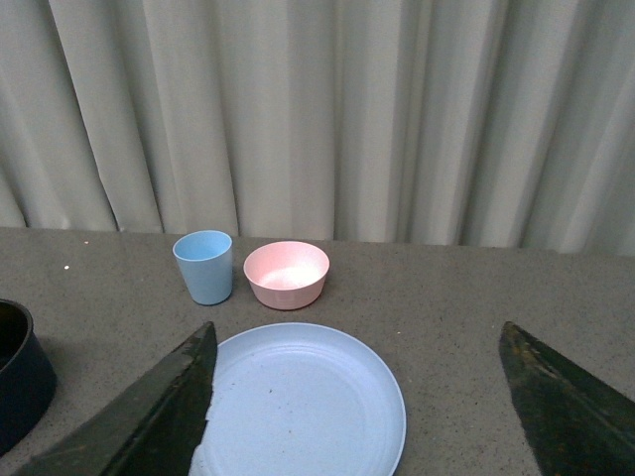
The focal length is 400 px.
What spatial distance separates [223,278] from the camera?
1.760 ft

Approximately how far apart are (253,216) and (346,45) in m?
0.32

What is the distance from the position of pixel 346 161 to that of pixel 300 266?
192mm

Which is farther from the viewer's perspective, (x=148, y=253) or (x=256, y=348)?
(x=148, y=253)

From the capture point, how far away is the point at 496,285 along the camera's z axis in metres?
0.59

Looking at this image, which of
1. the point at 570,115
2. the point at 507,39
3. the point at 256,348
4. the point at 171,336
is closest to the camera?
the point at 256,348

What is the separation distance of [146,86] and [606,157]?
2.307 feet

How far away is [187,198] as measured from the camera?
670 mm

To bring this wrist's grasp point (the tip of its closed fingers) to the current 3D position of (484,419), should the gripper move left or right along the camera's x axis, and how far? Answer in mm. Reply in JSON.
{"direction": "right", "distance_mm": 159}

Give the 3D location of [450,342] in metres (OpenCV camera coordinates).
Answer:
(0.164, 0.123, 0.485)

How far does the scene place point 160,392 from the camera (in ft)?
0.24

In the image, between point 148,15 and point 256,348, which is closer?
point 256,348

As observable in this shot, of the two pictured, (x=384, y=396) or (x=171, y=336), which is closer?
(x=384, y=396)

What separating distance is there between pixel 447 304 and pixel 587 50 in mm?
410

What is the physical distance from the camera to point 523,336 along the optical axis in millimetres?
90

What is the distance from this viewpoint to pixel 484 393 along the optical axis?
421mm

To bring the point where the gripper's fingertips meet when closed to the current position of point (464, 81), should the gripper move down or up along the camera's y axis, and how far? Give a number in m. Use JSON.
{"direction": "up", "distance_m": 0.255}

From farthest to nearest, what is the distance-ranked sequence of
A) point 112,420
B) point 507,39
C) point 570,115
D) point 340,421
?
point 570,115 → point 507,39 → point 340,421 → point 112,420

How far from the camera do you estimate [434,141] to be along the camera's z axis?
2.078 ft

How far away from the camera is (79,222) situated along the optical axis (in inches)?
29.02

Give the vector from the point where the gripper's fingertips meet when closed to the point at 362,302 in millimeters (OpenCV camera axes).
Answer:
(55, 62, 453)

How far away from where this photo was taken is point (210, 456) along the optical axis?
1.151 ft

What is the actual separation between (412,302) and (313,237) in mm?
232

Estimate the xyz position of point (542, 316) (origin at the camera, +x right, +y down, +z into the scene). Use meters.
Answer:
(0.300, 0.099, 0.525)

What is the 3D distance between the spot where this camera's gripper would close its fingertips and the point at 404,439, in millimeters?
292

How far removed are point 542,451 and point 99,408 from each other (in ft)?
1.47

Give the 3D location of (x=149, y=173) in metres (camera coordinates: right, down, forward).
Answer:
(-0.292, -0.121, 0.682)
